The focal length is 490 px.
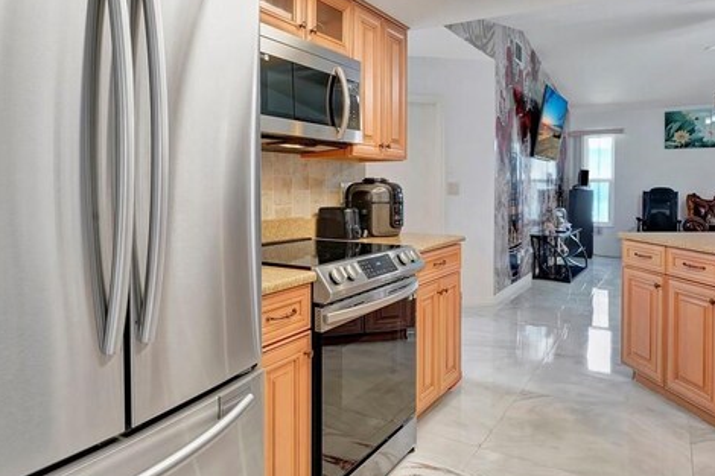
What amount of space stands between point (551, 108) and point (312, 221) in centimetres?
542

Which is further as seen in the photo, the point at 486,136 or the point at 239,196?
the point at 486,136

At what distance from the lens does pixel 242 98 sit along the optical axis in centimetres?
116

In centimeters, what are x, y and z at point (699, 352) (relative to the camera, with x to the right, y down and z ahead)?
(178, 59, 269)

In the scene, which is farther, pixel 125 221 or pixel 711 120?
pixel 711 120

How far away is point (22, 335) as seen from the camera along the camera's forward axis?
2.44 ft

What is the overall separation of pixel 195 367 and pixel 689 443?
8.27ft

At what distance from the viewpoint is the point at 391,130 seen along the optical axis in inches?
118

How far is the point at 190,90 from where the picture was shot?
1.00 meters

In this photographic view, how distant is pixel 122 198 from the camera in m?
0.83

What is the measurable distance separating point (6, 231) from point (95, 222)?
0.14m

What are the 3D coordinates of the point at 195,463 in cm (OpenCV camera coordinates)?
(-35, 49, 109)

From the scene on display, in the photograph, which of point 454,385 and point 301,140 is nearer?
point 301,140

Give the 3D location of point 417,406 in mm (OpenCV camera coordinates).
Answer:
(296, 839, 2534)

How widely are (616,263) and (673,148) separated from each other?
2.24m

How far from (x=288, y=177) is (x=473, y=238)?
2996 mm

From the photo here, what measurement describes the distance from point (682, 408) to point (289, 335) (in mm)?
2450

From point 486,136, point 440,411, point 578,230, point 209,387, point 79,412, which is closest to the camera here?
point 79,412

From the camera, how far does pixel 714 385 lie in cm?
260

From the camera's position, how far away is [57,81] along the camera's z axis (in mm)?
760

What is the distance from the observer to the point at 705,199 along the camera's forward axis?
319 inches

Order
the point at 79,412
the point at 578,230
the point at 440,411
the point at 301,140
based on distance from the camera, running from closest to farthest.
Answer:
the point at 79,412
the point at 301,140
the point at 440,411
the point at 578,230

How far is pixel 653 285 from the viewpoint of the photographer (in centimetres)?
302
